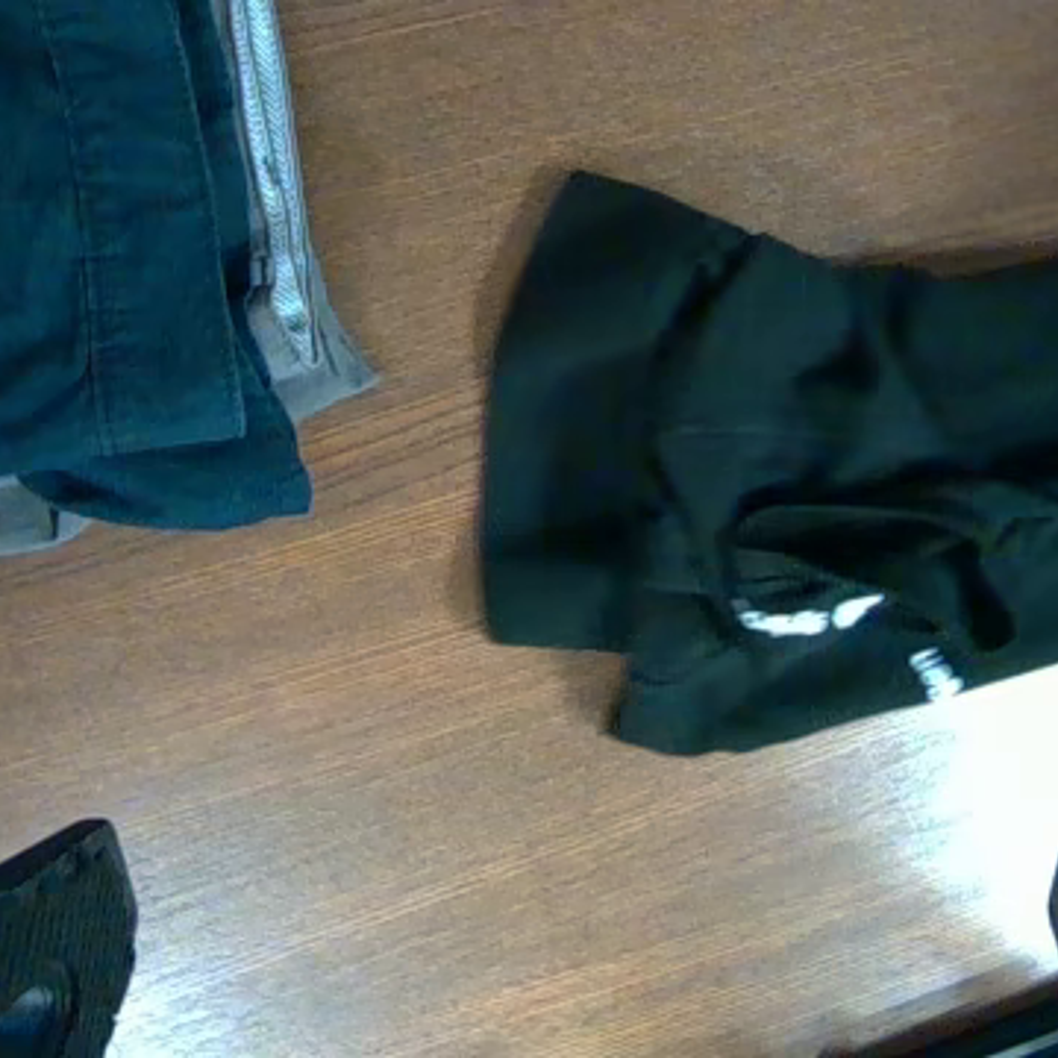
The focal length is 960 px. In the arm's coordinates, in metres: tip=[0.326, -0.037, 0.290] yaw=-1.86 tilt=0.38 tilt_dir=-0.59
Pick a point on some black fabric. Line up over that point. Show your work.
Black fabric: pixel (874, 483)
Spot straight below the gripper: (509, 546)
Offset right in the picture ≈ 0.149 m
Offset up in the picture ≈ 0.028 m
Picture right, in the arm's axes = (cos(yaw), sin(yaw)) = (cos(-1.86), sin(-1.86)) = (-0.285, -0.958)
Picture up, in the arm's axes = (-sin(yaw), cos(yaw)) = (0.958, -0.285)
Move = offset right × picture right + offset up × picture up = 0.149 × (-0.285, -0.958) + 0.028 × (0.958, -0.285) = (-0.016, -0.151) m
Target = tip + move = (0.326, -0.037) + (-0.016, -0.151) = (0.310, -0.188) m
Length of the move = √((-0.016)² + (-0.151)²) = 0.152 m
Lined up before moving (within 0.02 m)? 0.152 ≥ 0.02, so no
